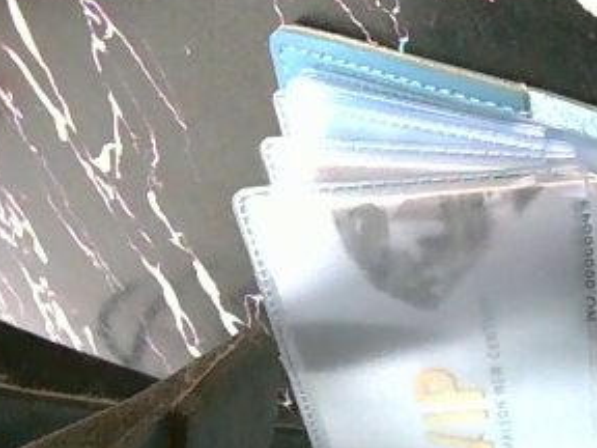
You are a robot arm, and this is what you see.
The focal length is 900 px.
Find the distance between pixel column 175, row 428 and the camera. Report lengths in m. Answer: The camera is separated from pixel column 175, row 428 by 0.105 metres.
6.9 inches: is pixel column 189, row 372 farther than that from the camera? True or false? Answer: False
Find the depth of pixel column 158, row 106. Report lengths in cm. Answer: The camera is separated from pixel column 158, row 106 by 23.2 centimetres.
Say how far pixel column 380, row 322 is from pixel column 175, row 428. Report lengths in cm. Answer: Pixel column 175, row 428 lies at a distance from pixel column 380, row 322 of about 4.8 centimetres.
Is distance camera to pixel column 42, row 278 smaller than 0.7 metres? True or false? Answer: True
